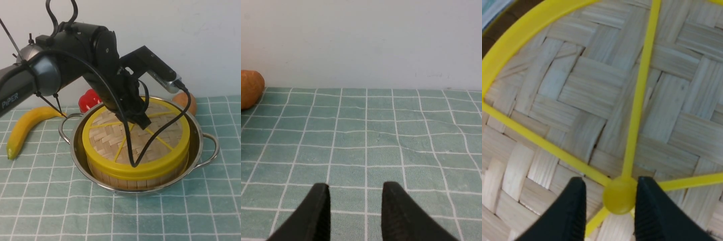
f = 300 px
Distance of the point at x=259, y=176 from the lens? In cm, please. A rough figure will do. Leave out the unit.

38

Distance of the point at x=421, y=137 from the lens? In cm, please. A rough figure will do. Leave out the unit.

46

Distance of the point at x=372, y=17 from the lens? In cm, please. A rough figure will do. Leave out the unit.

53

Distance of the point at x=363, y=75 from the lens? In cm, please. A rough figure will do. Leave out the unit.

59

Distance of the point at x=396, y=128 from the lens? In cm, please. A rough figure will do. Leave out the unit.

48

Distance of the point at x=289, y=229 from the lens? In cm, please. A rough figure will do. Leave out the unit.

8

